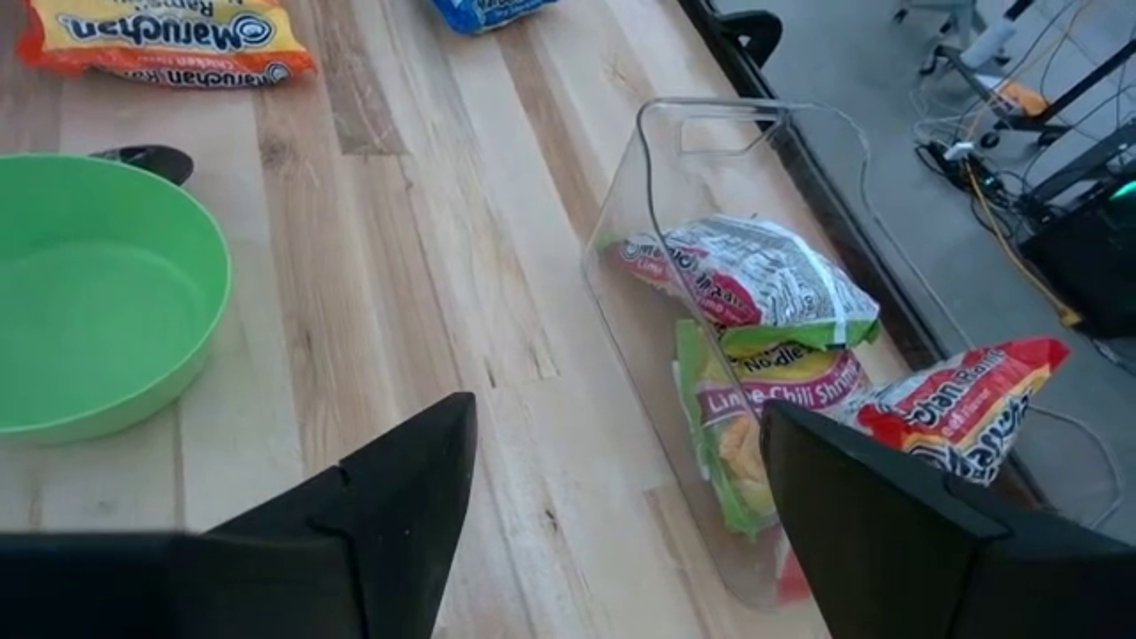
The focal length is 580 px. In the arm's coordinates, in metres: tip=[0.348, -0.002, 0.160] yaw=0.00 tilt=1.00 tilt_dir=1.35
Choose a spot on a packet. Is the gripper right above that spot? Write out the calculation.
Packet: at (767, 284)
Where the gripper would land: (460, 585)
Error right in the picture ≈ 0.126 m
Error up in the picture ≈ 0.134 m
Picture right, in the arm's axes = (cos(yaw), sin(yaw)) = (cos(0.00), sin(0.00)) = (1.000, 0.000)
Picture up, in the arm's axes = (-sin(yaw), cos(yaw)) = (0.000, 1.000)
Move = error right × picture right + error up × picture up = 0.126 × (1.000, 0.000) + 0.134 × (0.000, 1.000) = (0.126, 0.134) m
Goal = tip + move = (0.348, -0.002) + (0.126, 0.134) = (0.474, 0.132) m
Length of the move = √(0.126² + 0.134²) = 0.184 m
Lined up (within 0.02 m)? 0.184 ≥ 0.02, so no
